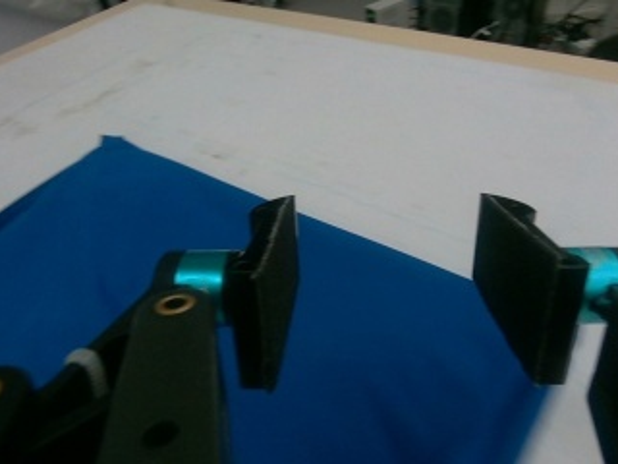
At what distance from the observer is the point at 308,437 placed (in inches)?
6.40

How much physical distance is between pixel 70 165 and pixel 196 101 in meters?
0.115

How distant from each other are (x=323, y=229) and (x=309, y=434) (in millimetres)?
111

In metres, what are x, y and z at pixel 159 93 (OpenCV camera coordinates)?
(-0.138, -0.128, 0.401)

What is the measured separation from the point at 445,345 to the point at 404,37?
339 millimetres

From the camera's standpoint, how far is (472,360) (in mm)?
169

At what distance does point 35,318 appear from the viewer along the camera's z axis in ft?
0.755

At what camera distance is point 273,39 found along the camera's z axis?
17.81 inches

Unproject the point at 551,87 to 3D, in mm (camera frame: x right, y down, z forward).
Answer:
(190, -113, 311)

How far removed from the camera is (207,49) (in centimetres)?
46.1

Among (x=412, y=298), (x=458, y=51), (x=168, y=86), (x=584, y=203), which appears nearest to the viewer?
(x=412, y=298)

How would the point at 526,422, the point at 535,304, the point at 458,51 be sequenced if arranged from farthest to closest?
the point at 458,51 > the point at 526,422 > the point at 535,304

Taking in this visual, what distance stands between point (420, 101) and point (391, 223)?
0.444 feet

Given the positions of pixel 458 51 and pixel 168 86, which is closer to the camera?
pixel 458 51

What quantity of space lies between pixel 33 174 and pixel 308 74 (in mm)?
236

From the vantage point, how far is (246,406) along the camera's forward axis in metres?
0.177

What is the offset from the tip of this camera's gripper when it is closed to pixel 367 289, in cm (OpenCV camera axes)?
(1.0, 1.9, 8.9)

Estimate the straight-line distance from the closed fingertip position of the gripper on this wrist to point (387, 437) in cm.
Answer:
8.2

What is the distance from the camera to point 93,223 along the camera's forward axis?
27.6 cm

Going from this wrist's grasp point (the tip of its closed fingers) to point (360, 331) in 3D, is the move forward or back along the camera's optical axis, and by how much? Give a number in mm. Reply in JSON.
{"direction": "forward", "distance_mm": 75}

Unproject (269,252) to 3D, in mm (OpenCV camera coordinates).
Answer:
(-8, 4, 88)

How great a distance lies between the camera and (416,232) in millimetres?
233

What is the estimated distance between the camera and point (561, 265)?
0.074 meters

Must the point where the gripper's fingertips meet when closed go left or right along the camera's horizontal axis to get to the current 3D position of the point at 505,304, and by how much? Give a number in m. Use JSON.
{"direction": "right", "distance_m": 0.027}

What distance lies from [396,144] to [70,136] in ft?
0.906

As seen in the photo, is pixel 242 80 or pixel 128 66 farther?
pixel 128 66

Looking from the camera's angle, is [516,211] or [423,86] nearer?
[516,211]
